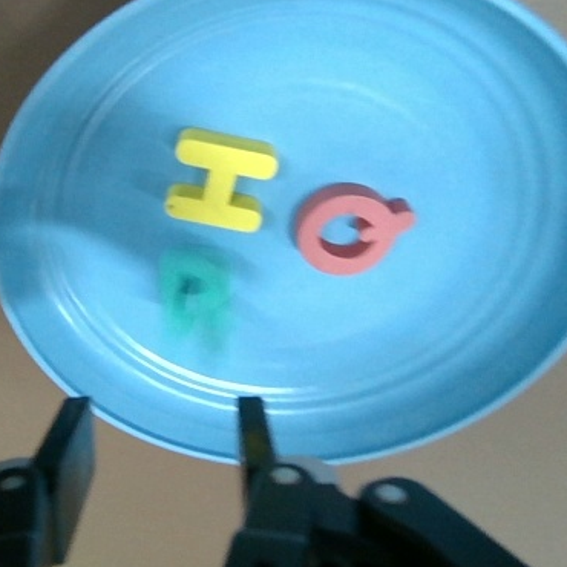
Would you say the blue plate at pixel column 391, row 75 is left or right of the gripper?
right

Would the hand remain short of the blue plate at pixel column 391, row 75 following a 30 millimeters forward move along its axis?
no

